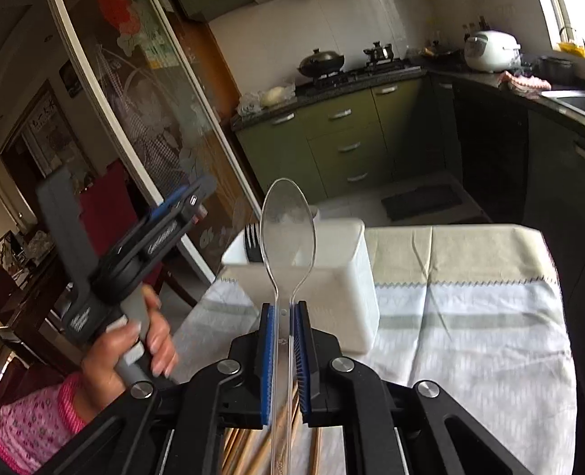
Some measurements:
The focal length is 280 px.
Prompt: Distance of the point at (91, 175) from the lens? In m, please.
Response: 2.43 metres

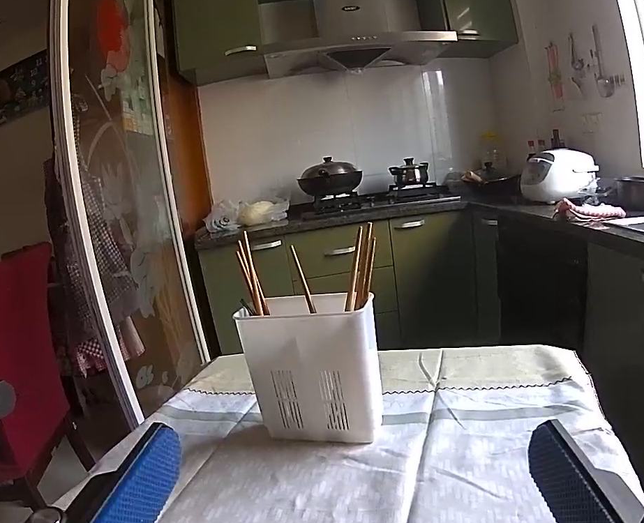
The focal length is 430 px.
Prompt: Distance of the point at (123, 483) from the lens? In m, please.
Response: 0.08 metres

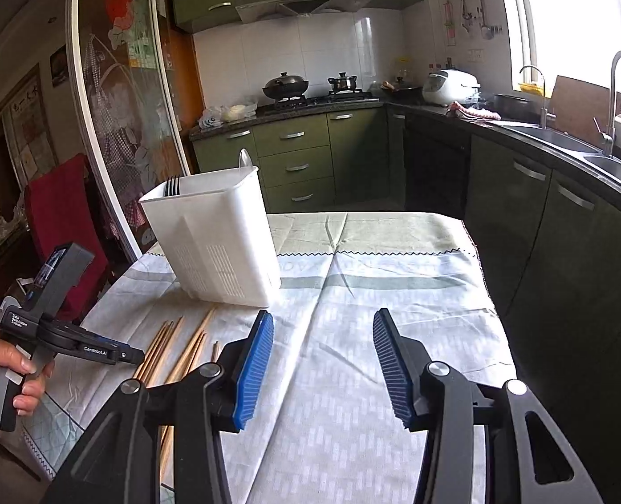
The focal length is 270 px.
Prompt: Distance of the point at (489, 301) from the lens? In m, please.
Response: 0.27 metres

